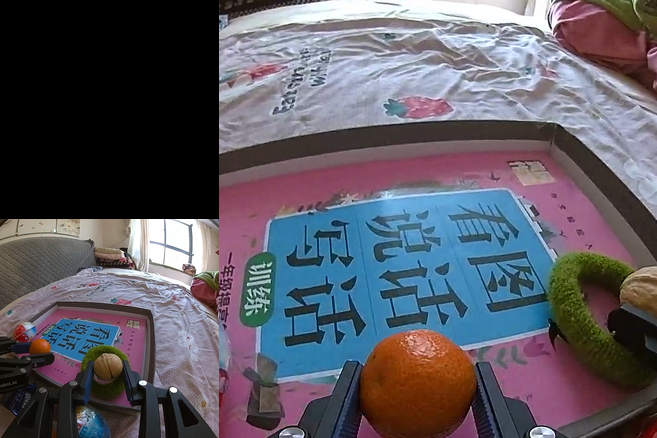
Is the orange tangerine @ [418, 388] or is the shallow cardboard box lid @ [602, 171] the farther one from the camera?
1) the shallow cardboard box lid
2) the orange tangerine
1
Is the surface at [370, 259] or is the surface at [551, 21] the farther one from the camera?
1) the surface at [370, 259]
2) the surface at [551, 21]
2
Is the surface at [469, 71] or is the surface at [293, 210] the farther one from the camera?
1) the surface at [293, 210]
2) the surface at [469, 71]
2
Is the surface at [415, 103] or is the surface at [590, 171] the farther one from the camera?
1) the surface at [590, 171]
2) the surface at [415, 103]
2
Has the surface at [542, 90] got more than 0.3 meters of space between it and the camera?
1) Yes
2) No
1
